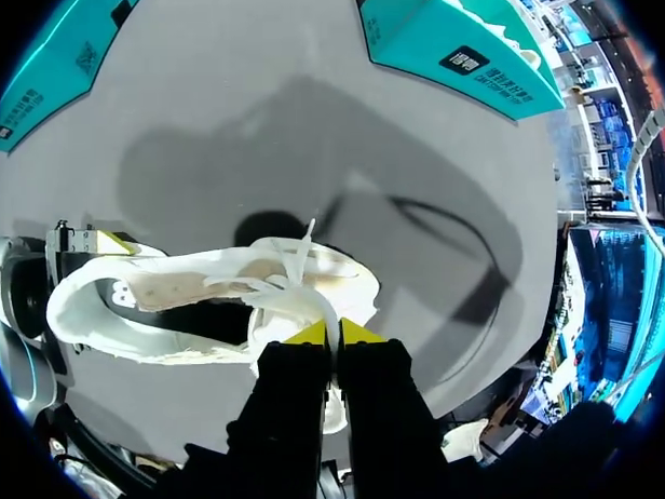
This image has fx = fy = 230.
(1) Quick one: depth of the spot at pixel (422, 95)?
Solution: It's roughly 0.244 m from the lens.
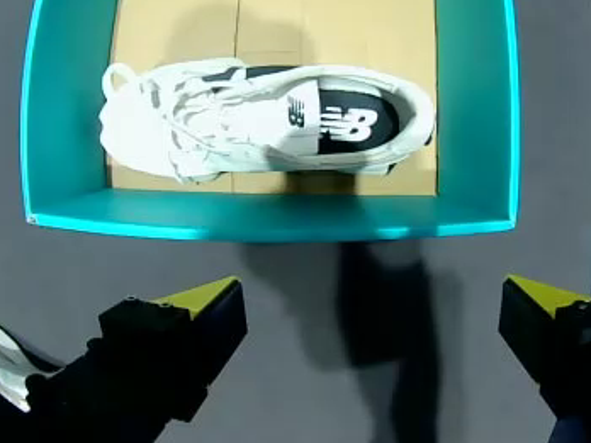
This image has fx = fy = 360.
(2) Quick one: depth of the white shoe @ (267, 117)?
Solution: It's roughly 0.247 m from the lens.
